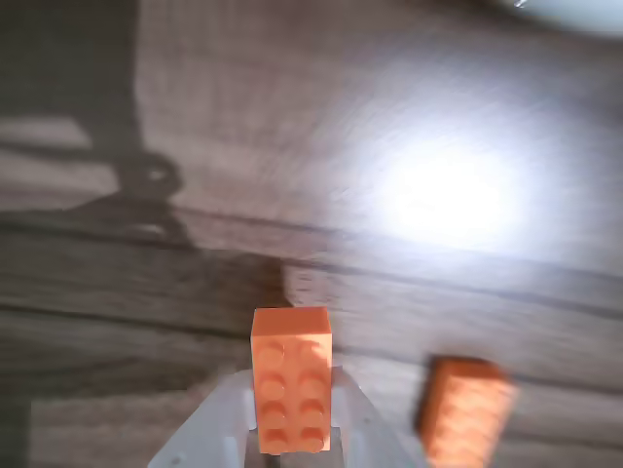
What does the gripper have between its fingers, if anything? The gripper is holding an orange toy building brick.
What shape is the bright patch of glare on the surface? The bright patch of glare is roughly round.
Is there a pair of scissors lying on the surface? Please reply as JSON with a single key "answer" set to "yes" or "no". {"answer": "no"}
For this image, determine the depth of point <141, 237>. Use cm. 8.7
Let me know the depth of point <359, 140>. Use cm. 8.0
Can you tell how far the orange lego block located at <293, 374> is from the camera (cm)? 8.2
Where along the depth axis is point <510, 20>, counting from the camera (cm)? 7.5
